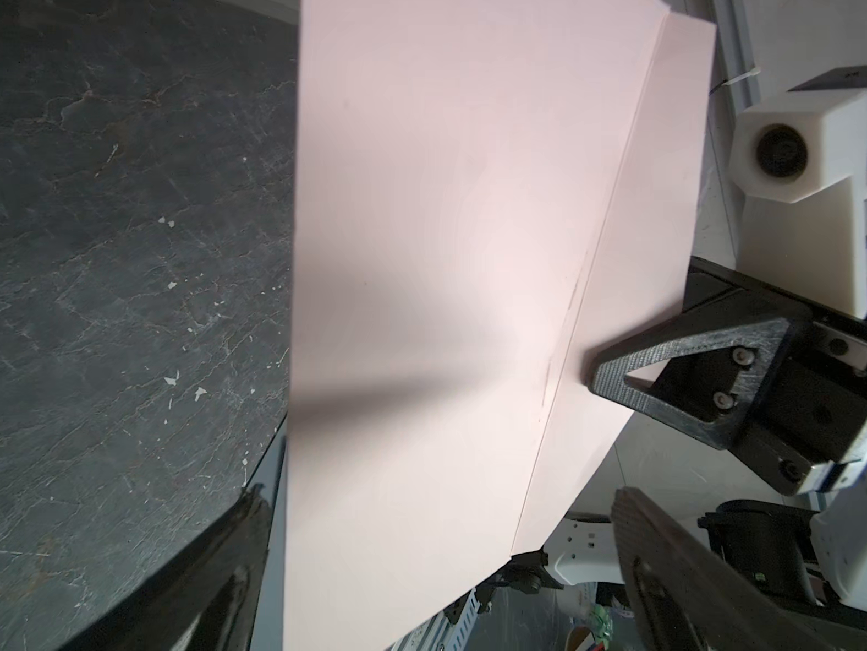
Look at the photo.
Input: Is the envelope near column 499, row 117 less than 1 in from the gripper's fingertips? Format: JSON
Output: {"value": false}
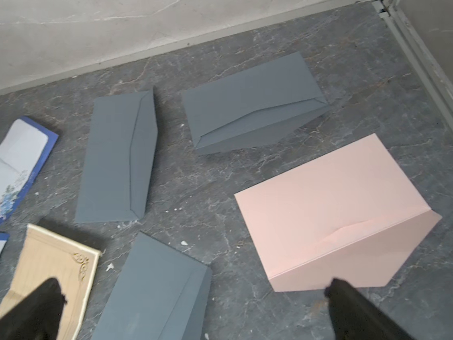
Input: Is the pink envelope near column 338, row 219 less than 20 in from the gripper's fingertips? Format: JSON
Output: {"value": true}
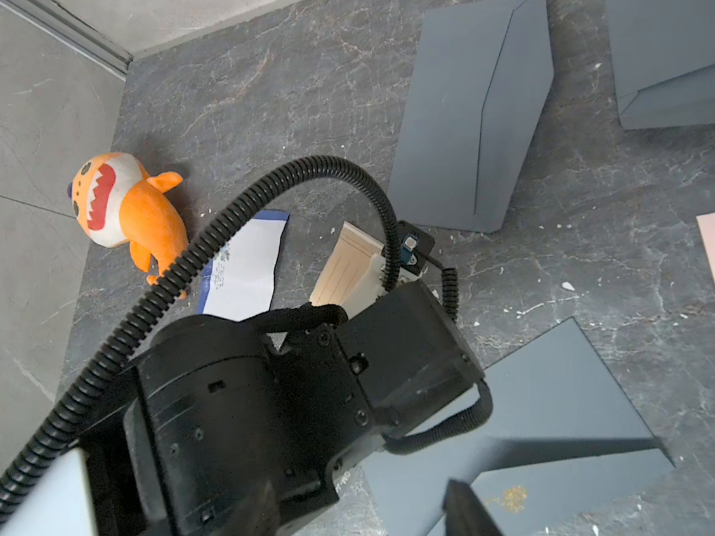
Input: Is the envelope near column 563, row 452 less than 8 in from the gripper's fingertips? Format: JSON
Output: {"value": false}
